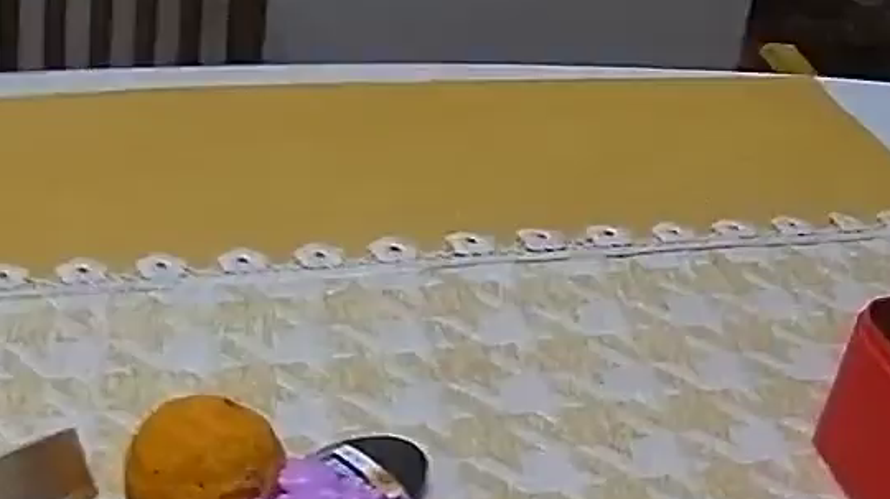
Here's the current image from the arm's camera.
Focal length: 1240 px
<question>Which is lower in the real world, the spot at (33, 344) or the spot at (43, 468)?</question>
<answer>spot at (33, 344)</answer>
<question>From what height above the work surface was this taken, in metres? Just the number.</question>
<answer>0.314</answer>
